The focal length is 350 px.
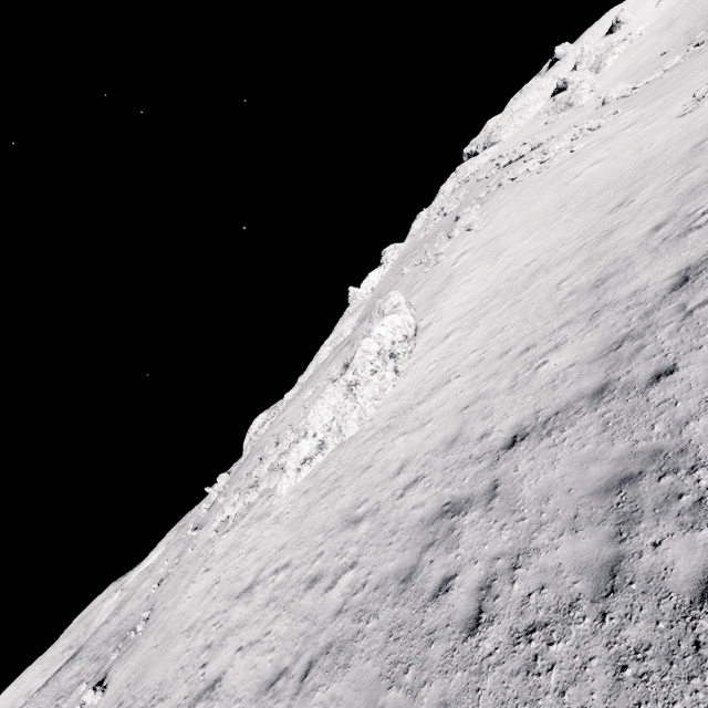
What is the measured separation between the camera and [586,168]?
21984 millimetres

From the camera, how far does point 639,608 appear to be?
13.8ft

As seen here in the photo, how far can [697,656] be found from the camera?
11.6 ft

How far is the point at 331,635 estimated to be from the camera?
26.6ft

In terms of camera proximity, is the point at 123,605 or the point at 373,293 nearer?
the point at 373,293

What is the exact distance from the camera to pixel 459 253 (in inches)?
1019

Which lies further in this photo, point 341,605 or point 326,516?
point 326,516

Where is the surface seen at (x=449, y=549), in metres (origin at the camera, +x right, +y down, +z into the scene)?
(1.99, 4.06, 7.37)

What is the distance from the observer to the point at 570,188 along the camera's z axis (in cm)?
2133

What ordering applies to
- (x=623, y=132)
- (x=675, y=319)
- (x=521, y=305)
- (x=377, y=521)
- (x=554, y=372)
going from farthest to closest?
(x=623, y=132) > (x=521, y=305) > (x=377, y=521) > (x=554, y=372) > (x=675, y=319)

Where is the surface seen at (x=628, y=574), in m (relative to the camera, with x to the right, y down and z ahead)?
(3.56, 2.85, 4.58)

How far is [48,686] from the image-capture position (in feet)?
213

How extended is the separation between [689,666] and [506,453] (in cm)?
504

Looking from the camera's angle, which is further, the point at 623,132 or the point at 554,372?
the point at 623,132

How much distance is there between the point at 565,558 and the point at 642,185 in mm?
17575

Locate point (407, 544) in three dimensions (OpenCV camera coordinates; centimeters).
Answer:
(130, 461, 855)

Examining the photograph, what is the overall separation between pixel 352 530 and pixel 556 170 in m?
27.6

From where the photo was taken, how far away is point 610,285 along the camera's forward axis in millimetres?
11070

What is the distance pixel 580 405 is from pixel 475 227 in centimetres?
2301

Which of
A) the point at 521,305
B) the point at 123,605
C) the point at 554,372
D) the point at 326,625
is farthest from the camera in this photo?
the point at 123,605

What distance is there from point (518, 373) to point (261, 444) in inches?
872

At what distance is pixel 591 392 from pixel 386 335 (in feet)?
36.3

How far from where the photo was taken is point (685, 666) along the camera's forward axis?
3559 mm
